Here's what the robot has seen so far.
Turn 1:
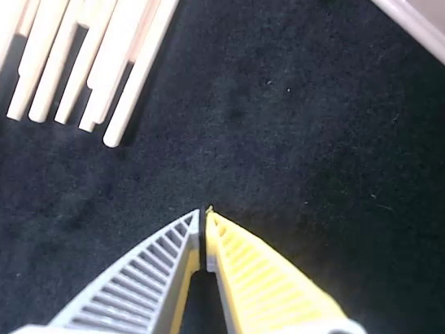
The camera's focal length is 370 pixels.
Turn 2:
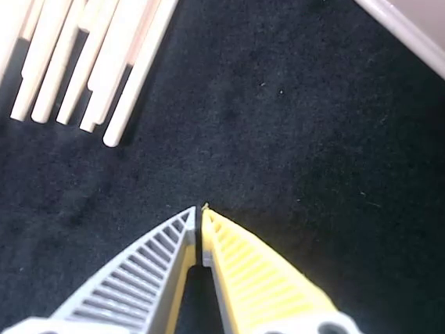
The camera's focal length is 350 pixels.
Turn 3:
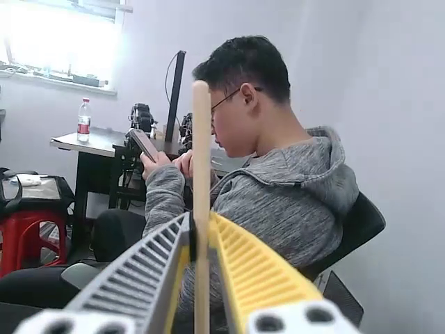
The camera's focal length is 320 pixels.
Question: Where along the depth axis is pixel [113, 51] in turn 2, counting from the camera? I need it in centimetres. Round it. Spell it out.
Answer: Sixteen centimetres

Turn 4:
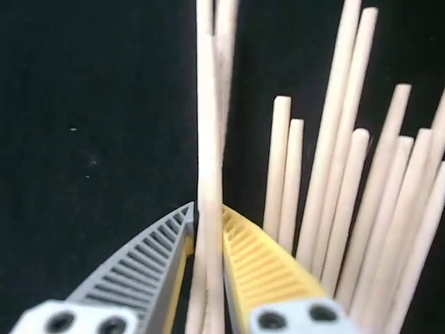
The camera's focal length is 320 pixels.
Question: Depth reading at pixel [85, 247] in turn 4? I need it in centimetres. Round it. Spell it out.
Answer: Thirteen centimetres

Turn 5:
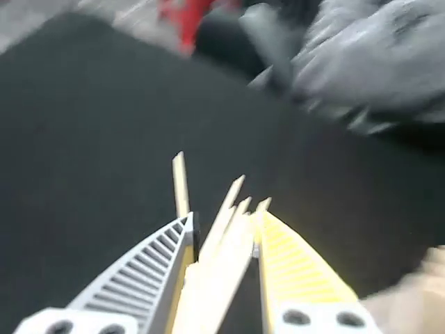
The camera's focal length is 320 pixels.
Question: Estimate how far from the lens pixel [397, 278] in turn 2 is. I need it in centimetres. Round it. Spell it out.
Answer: Fourteen centimetres

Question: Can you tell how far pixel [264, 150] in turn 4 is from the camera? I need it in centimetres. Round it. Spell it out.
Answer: Twelve centimetres

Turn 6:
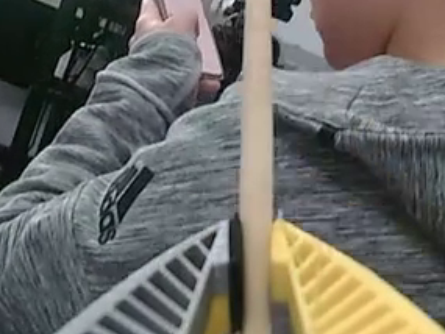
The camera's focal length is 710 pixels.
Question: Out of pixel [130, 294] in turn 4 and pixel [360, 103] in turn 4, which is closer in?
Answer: Pixel [130, 294] in turn 4

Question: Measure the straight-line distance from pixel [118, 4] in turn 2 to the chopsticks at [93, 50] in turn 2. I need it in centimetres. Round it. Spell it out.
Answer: Two centimetres

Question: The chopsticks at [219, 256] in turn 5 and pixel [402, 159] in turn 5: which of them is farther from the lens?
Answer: Pixel [402, 159] in turn 5

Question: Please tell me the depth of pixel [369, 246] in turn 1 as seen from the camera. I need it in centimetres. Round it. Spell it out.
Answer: Fourteen centimetres

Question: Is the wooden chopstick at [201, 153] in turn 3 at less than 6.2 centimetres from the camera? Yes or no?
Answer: No

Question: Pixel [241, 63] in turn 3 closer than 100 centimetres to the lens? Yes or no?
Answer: Yes

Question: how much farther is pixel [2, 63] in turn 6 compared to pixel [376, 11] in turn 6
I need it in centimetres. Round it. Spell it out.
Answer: One hundred ten centimetres

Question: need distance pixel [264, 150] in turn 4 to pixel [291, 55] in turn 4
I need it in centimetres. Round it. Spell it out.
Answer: Four centimetres

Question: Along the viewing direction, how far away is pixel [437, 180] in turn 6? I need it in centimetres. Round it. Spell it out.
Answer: Forty centimetres

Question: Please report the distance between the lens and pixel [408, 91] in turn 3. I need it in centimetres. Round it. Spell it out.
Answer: One hundred nineteen centimetres

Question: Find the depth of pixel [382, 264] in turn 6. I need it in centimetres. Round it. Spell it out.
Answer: Forty-two centimetres

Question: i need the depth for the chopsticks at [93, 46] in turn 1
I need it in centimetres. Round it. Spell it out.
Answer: Sixteen centimetres

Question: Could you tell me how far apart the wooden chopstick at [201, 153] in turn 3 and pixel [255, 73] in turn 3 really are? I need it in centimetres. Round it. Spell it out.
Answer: Fifty-one centimetres

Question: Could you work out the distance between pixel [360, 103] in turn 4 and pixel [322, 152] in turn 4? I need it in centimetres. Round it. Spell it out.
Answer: Two centimetres

